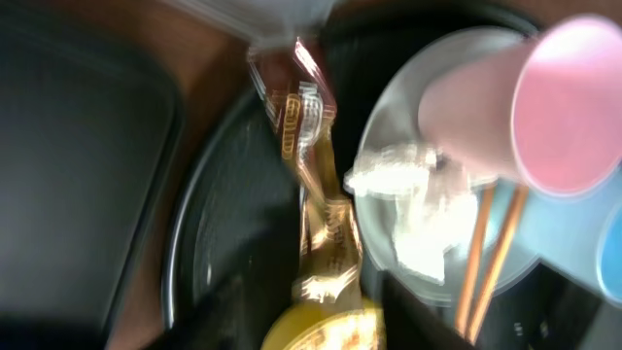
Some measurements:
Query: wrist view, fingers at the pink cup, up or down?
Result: Up
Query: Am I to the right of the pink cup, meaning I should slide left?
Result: No
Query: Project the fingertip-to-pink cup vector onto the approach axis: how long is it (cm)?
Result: 9.5 centimetres
